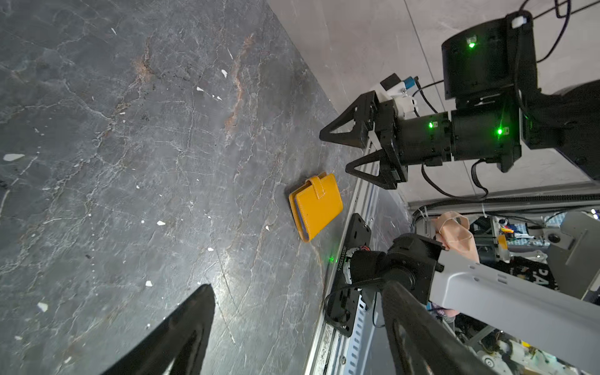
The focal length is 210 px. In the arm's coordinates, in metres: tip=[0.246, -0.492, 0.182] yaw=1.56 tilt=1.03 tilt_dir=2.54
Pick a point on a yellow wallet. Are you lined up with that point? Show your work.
Yellow wallet: pixel (316, 206)
Spot straight below the gripper: (297, 299)
Gap right in the picture: about 0.178 m
Gap up in the picture: about 0.086 m
Picture right, in the arm's axes = (cos(yaw), sin(yaw)) = (cos(1.56), sin(1.56)) = (0.011, 1.000)
Picture up, in the arm's axes = (-sin(yaw), cos(yaw)) = (-1.000, 0.011)
Move = gap right * picture right + gap up * picture up = 0.178 * (0.011, 1.000) + 0.086 * (-1.000, 0.011) = (-0.084, 0.179) m
Target = tip + move = (0.246, -0.492) + (-0.084, 0.179) = (0.162, -0.313) m
Length of the move = sqrt((-0.084)^2 + 0.179^2) = 0.198 m
Lined up (within 0.02 m)? 0.198 >= 0.02, so no
